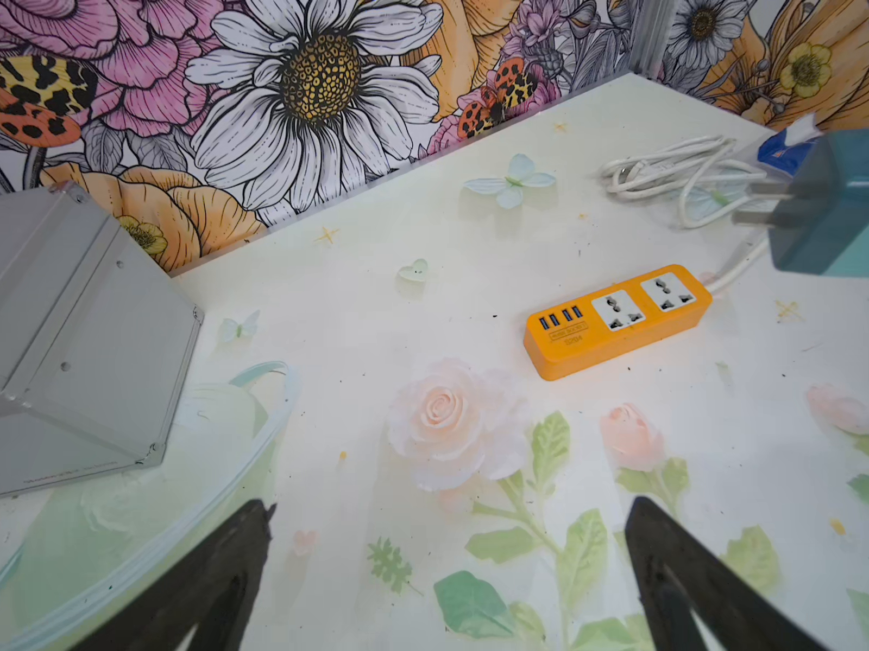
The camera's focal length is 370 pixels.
Is the teal plug adapter within 2 in of the gripper's line of approach? True or false?

false

How big is the sideways gap from the hand to the orange power strip, and which way in inches?

5.7 to the right

how far do the fingers have to go forward to get to the silver metal case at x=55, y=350
Use inches. Just the number.

5.7

